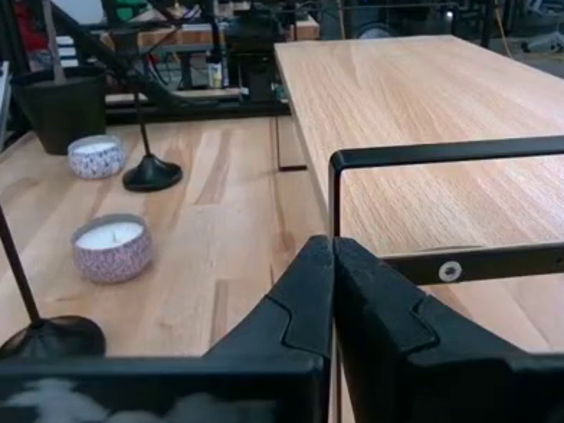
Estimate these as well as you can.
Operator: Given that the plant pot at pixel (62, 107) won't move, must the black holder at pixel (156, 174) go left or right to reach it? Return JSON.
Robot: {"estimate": "left"}
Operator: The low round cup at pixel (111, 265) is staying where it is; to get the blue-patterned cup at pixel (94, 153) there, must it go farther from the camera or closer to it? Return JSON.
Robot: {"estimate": "closer"}
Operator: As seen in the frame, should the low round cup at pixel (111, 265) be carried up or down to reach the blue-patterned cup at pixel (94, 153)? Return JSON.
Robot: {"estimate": "up"}
